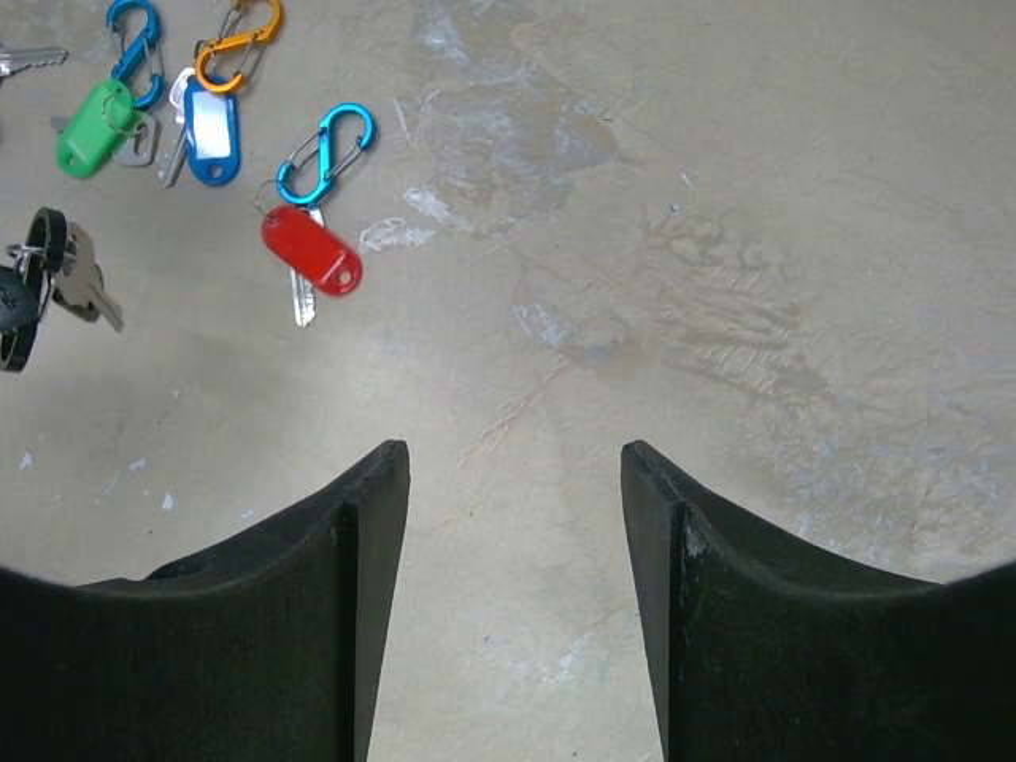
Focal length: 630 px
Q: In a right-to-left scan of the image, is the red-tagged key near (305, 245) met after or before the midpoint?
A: After
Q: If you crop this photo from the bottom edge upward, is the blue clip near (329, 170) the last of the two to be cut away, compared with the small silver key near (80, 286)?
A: Yes
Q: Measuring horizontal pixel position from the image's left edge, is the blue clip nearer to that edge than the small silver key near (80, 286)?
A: No
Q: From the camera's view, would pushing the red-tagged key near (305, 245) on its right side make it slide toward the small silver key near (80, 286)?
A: Yes
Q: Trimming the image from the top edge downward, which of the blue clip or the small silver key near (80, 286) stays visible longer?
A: The small silver key
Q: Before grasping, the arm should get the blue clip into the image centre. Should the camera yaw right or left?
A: Left
